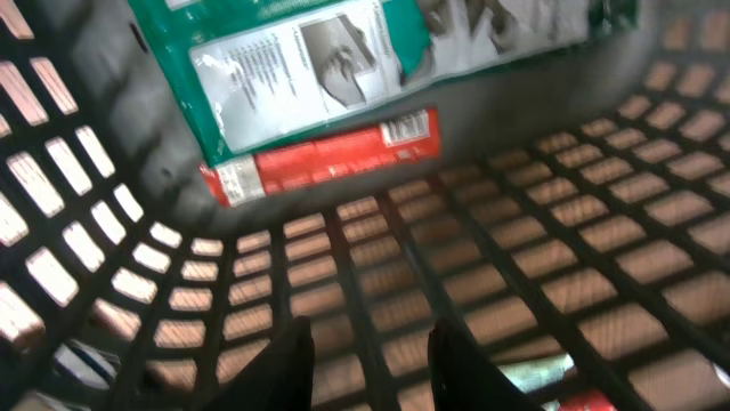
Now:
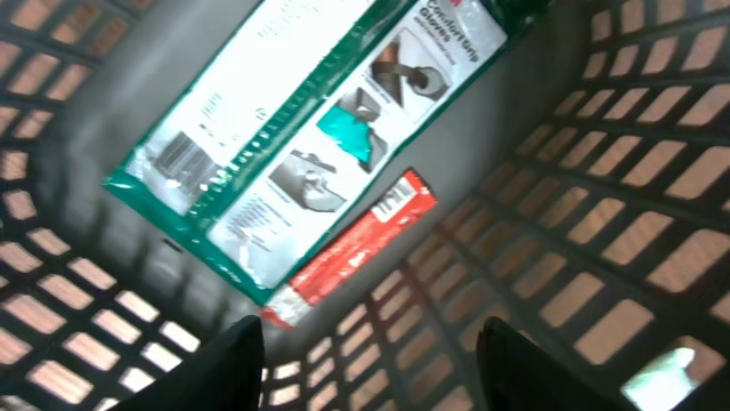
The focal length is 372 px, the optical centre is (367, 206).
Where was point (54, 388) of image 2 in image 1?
out of view
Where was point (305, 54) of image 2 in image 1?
out of view
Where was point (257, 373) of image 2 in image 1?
on the gripper
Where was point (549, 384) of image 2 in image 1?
on the gripper
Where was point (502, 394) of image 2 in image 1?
on the gripper
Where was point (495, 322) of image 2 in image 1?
on the gripper
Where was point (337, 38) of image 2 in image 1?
out of view
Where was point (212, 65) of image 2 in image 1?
out of view
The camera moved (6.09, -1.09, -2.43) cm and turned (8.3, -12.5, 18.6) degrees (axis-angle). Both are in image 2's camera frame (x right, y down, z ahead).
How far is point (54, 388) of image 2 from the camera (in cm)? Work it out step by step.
In image 1: out of view, so can't triangulate
Estimated depth ~ 18.5 cm
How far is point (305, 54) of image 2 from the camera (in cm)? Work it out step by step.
In image 1: out of view, so can't triangulate
Estimated depth ~ 23.8 cm
